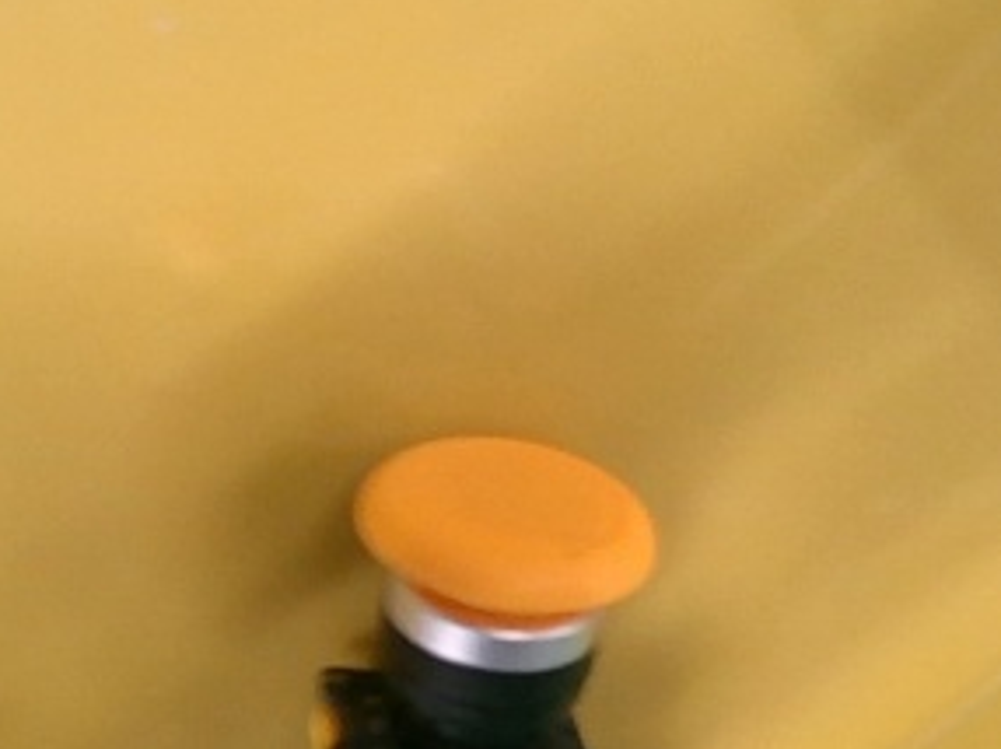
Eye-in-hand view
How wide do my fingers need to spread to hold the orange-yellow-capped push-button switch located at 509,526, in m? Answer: roughly 0.038 metres
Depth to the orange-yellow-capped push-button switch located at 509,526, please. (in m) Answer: roughly 0.173 metres
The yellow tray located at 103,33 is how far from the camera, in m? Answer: roughly 0.171 metres
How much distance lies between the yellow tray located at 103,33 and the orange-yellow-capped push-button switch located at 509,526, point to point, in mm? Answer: roughly 81 millimetres
